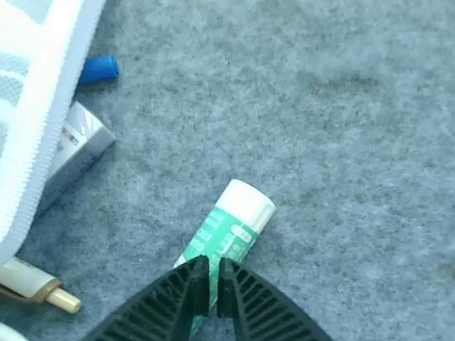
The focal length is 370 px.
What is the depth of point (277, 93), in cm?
15.5
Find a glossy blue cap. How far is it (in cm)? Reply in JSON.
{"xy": [97, 69], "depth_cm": 15.2}
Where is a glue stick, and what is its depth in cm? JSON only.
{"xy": [236, 222], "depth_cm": 12.6}
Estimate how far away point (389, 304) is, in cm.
13.7
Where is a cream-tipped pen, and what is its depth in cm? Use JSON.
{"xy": [32, 289], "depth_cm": 13.2}
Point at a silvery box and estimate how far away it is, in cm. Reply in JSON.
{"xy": [78, 147], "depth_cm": 13.9}
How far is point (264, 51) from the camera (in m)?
0.160
